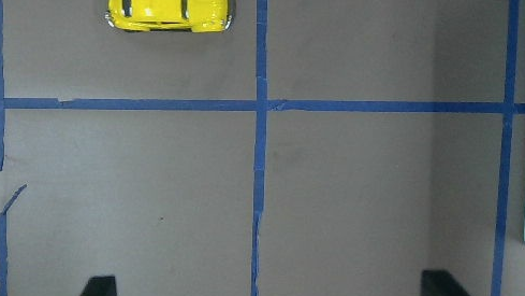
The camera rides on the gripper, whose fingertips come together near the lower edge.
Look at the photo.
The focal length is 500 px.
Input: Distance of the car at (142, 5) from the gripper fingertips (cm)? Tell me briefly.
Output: Approximately 31.9 centimeters.
